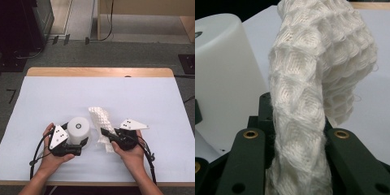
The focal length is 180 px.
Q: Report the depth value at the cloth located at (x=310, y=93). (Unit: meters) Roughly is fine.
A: 0.07
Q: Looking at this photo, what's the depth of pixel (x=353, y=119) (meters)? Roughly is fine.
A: 0.19
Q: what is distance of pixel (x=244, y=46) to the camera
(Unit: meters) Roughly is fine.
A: 0.13
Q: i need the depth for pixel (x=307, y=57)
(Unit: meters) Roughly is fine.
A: 0.07
